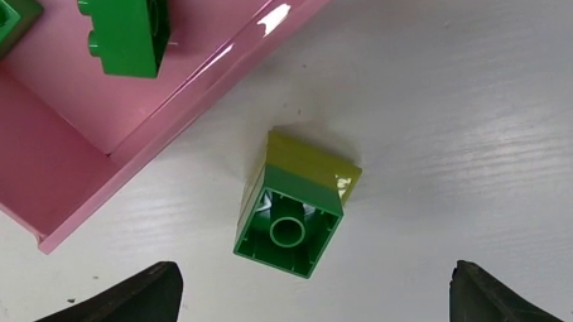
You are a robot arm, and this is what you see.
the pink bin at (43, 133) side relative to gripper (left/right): Left.
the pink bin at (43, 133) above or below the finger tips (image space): Above.
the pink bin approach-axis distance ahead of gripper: 7.1cm.
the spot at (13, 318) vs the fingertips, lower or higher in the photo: Lower.
